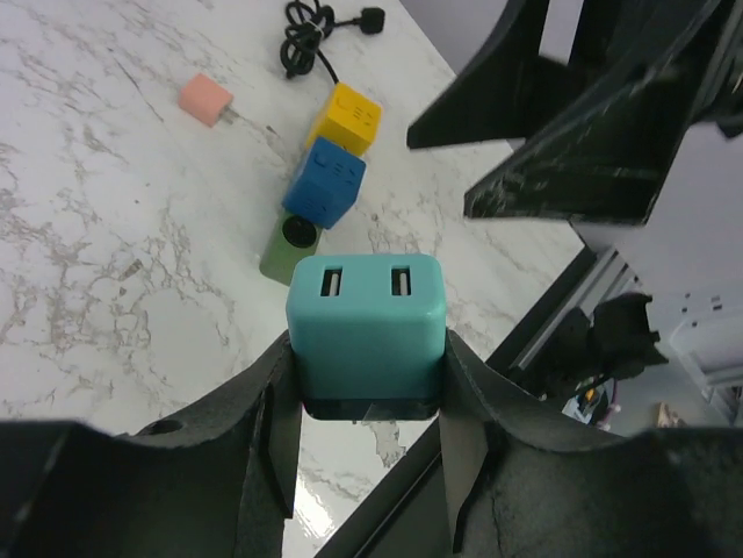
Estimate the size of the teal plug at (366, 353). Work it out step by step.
Actual span ≈ 4.7 cm
Edges: (366, 255), (366, 419)
Apparent span = 419 - 255 = 164 px
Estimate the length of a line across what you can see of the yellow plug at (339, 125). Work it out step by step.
Actual span ≈ 6.2 cm
Edges: (320, 113), (371, 144)
Apparent span = √((371 - 320)² + (144 - 113)²) = 60 px
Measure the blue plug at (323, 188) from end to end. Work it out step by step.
Actual span ≈ 8.1 cm
Edges: (307, 219), (345, 150)
Apparent span = √((345 - 307)² + (219 - 150)²) = 79 px
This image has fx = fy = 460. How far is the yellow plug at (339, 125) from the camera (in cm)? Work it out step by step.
Depth = focal length · actual span / apparent span = 460 · 6.2 / 60 = 47.5 cm
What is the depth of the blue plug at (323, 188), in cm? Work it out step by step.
Depth = focal length · actual span / apparent span = 460 · 8.1 / 79 = 47.2 cm
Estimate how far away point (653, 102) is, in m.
0.179
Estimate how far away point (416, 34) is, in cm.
78.0
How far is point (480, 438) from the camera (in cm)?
8.6
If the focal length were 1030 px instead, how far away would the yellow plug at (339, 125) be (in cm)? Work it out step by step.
Depth = focal length · actual span / apparent span = 1030 · 6.2 / 60 = 106.4 cm
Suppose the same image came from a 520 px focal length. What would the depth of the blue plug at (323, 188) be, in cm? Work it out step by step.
Depth = focal length · actual span / apparent span = 520 · 8.1 / 79 = 53.3 cm
